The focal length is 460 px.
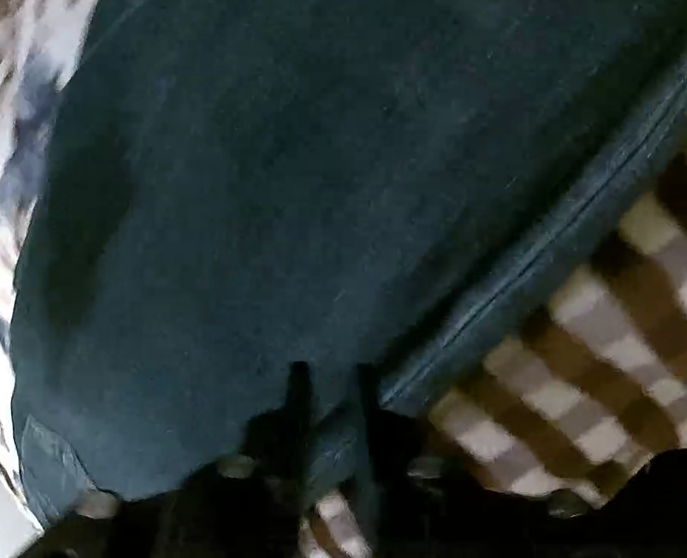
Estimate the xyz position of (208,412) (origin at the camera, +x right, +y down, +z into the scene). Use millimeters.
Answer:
(-60, 60, 191)

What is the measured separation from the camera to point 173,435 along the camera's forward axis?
20.8 cm

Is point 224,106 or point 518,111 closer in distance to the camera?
point 518,111

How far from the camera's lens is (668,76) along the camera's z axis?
0.092 metres

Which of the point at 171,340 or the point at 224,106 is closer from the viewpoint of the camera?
the point at 224,106

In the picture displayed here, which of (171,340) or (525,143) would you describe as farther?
(171,340)

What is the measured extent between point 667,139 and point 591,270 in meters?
0.045

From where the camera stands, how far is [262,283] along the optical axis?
0.521 feet

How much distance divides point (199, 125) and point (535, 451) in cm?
16.9

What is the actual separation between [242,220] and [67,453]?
26.1 cm

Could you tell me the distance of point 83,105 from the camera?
162mm

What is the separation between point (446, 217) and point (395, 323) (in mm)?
39

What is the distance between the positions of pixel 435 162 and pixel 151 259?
119 millimetres

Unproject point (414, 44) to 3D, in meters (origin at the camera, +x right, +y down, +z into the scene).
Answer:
(0.020, -0.066, 0.114)

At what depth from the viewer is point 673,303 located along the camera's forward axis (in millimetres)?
111

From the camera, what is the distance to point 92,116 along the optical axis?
161mm

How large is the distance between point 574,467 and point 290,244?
13.4cm

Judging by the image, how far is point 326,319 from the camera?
0.503 feet

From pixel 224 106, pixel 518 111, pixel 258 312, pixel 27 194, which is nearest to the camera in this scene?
pixel 518 111

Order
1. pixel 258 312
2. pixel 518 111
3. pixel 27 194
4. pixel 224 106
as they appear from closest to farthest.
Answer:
pixel 518 111
pixel 224 106
pixel 258 312
pixel 27 194

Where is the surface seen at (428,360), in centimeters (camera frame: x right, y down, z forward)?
(2.7, 2.6, 14.3)

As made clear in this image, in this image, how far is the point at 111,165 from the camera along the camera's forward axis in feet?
0.546

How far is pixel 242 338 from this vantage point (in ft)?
0.558
